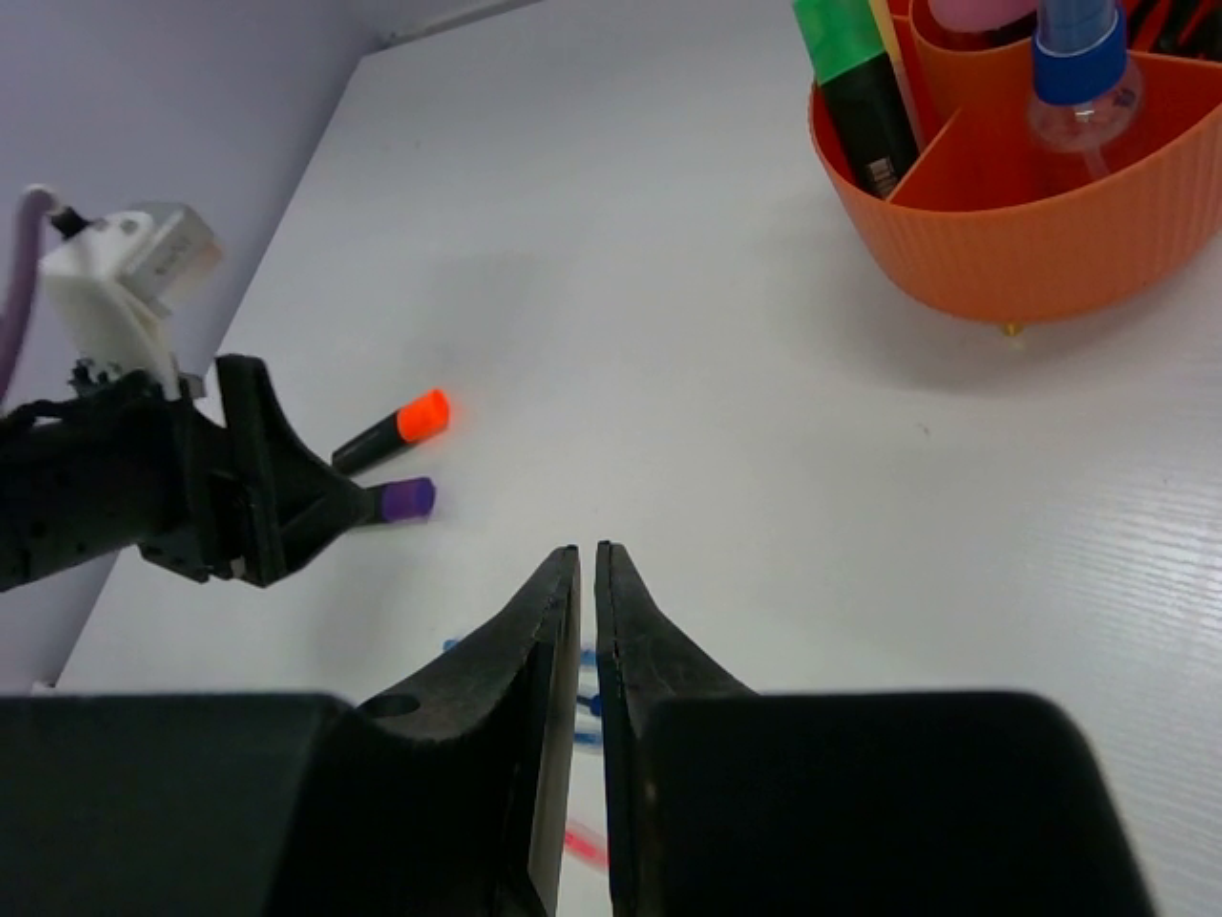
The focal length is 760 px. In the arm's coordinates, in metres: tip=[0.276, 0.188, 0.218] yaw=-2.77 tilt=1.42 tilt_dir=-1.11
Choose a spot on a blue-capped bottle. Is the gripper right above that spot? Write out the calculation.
Blue-capped bottle: at (1089, 96)
Spot straight below the gripper: (872, 720)
Offset right in the image ≈ 0.124 m
Offset up in the image ≈ 0.144 m
Image right, in the arm's axes = (cos(yaw), sin(yaw)) = (cos(-2.77), sin(-2.77)) = (-0.932, -0.363)
Image up, in the arm's axes = (-sin(yaw), cos(yaw)) = (0.363, -0.932)
Move = offset right × image right + offset up × image up = 0.124 × (-0.932, -0.363) + 0.144 × (0.363, -0.932) = (-0.063, -0.179) m
Goal = tip + move = (0.276, 0.188) + (-0.063, -0.179) = (0.213, 0.009) m
Length of the move = √((-0.063)² + (-0.179)²) = 0.190 m
Lined up (within 0.02 m)? 0.190 ≥ 0.02, so no
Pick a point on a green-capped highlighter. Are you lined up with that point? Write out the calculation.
Green-capped highlighter: at (854, 75)
Spot straight below the gripper: (872, 720)
Offset right in the image ≈ 0.064 m, ignoring height (the point only appears left of the landing spot because of the viewpoint)
Offset up in the image ≈ 0.205 m
Image right, in the arm's axes = (cos(yaw), sin(yaw)) = (cos(-2.77), sin(-2.77)) = (-0.932, -0.363)
Image up, in the arm's axes = (-sin(yaw), cos(yaw)) = (0.363, -0.932)
Move = offset right × image right + offset up × image up = 0.064 × (-0.932, -0.363) + 0.205 × (0.363, -0.932) = (0.015, -0.214) m
Goal = tip + move = (0.276, 0.188) + (0.015, -0.214) = (0.291, -0.026) m
Length of the move = √(0.015² + (-0.214)²) = 0.215 m
Lined up (within 0.02 m)? 0.215 ≥ 0.02, so no
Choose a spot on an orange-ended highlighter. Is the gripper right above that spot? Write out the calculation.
Orange-ended highlighter: at (422, 419)
Spot straight below the gripper: (872, 720)
Offset right in the image ≈ -0.247 m
Offset up in the image ≈ 0.213 m
Image right, in the arm's axes = (cos(yaw), sin(yaw)) = (cos(-2.77), sin(-2.77)) = (-0.932, -0.363)
Image up, in the arm's axes = (-sin(yaw), cos(yaw)) = (0.363, -0.932)
Move = offset right × image right + offset up × image up = -0.247 × (-0.932, -0.363) + 0.213 × (0.363, -0.932) = (0.308, -0.109) m
Goal = tip + move = (0.276, 0.188) + (0.308, -0.109) = (0.584, 0.079) m
Length of the move = √(0.308² + (-0.109)²) = 0.327 m
Lined up (within 0.02 m)? 0.327 ≥ 0.02, so no
